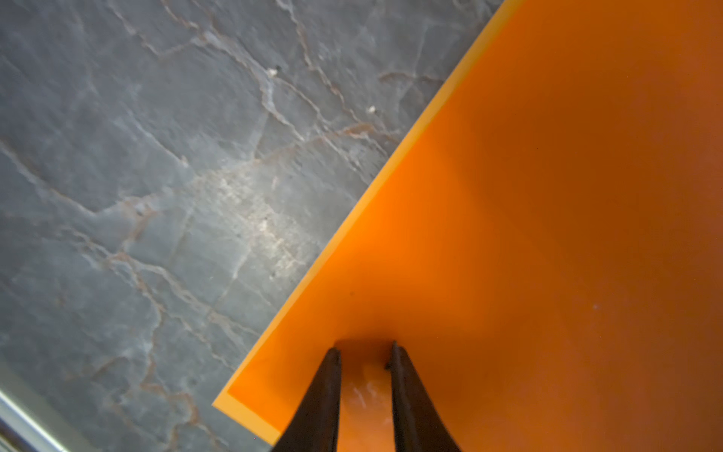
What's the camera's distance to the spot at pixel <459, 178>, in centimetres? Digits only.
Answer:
8
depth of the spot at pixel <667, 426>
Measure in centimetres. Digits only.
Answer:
10
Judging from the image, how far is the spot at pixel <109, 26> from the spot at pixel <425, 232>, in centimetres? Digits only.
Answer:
12
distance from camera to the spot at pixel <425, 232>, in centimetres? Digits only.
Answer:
9
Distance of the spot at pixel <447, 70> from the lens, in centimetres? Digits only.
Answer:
8
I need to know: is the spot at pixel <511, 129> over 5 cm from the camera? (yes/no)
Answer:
Yes.
